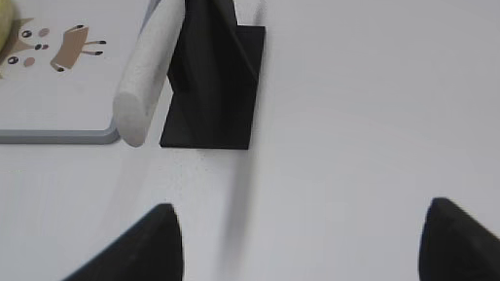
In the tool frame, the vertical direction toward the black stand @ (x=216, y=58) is down.
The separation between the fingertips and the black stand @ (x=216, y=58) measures 31.8cm.
